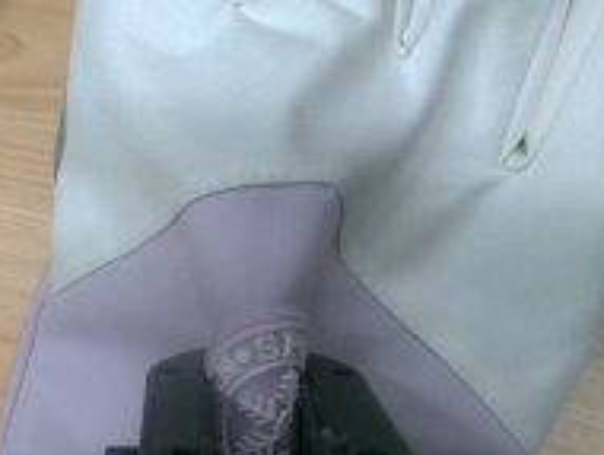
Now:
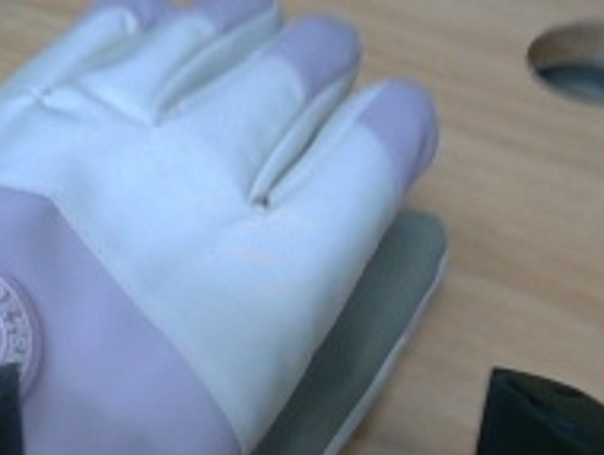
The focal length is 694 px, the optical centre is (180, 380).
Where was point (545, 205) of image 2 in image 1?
out of view
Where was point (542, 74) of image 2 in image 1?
out of view
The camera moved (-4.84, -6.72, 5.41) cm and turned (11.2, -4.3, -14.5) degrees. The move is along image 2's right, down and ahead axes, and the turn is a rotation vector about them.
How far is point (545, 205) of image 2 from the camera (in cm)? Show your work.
Same point in image 1: out of view, so can't triangulate
Estimated depth: about 21.2 cm
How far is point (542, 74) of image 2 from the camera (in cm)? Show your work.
Same point in image 1: out of view, so can't triangulate
Estimated depth: about 25.5 cm
